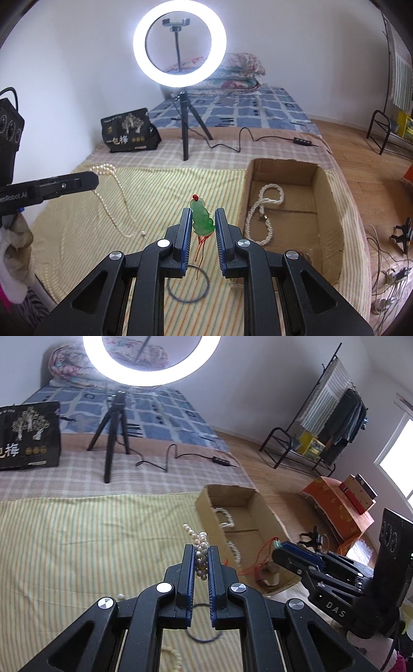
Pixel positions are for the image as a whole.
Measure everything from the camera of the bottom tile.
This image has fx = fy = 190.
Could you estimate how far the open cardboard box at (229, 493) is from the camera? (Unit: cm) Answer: around 44.9 centimetres
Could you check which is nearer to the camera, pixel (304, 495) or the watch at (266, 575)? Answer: the watch at (266, 575)
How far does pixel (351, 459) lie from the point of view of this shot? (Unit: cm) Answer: around 228.5 centimetres
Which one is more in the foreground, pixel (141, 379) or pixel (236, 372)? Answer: pixel (141, 379)
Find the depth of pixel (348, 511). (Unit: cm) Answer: around 125.3 centimetres
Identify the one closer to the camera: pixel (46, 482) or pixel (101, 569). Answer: pixel (101, 569)
